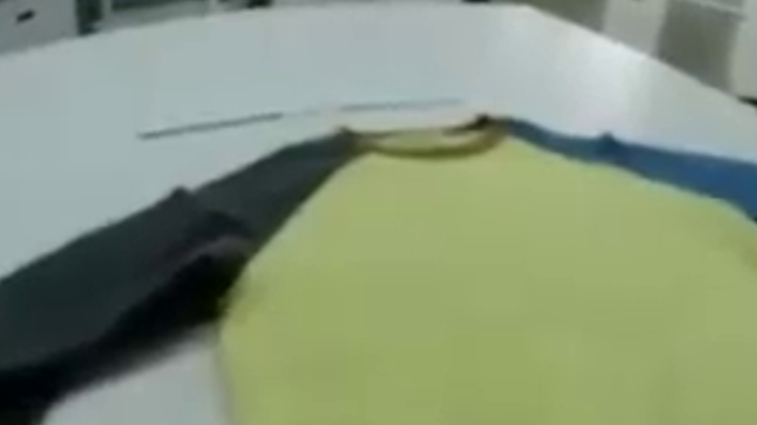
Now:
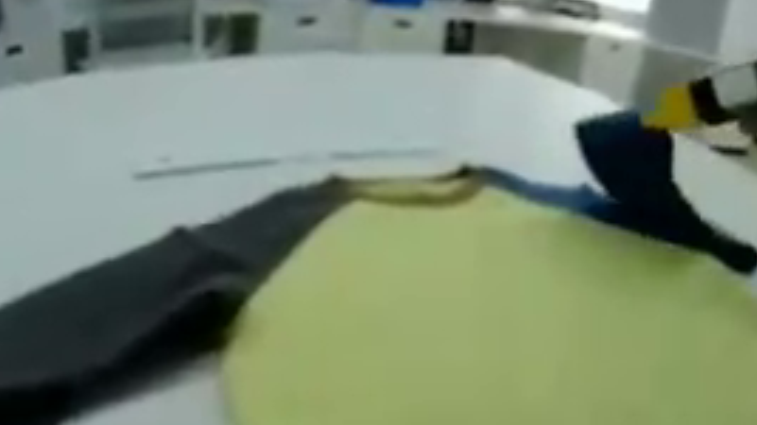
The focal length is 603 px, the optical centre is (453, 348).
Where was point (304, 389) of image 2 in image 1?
[306, 362]
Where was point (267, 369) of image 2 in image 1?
[268, 341]
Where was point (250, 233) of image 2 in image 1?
[253, 192]
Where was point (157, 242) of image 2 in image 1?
[156, 205]
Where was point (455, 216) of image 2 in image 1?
[471, 169]
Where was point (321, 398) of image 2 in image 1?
[324, 371]
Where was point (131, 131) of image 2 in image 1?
[137, 91]
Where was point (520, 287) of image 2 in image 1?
[539, 246]
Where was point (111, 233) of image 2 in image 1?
[111, 199]
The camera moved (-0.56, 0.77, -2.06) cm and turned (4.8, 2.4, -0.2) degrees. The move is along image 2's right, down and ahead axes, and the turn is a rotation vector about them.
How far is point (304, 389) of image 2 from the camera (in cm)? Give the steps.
Match in image 1: (306, 362)
Lens distortion: small
With the camera's turn undone = (306, 362) rotated by (-4.8, -2.4, 0.2) degrees = (278, 413)
Shift in x = 278 - 304 = -26 px
Pixels from centre = 278 - 453 = -175 px
Depth = (focal length * move right - pixels from centre * move ahead) / shift = (603 * (-0.56) - (-175) * (-2.06)) / (-26) = (-337.68 - 360.5) / (-26) = -698.18 / (-26) = 26.9 cm
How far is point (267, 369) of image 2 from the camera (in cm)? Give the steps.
Match in image 1: (268, 341)
Lens distortion: small
With the camera's turn undone = (268, 341) rotated by (-4.8, -2.4, 0.2) degrees = (239, 391)
Shift in x = 239 - 267 = -28 px
Pixels from centre = 239 - 453 = -214 px
Depth = (focal length * move right - pixels from centre * move ahead) / shift = (603 * (-0.56) - (-214) * (-2.06)) / (-28) = (-337.68 - 440.84) / (-28) = -778.52 / (-28) = 27.8 cm
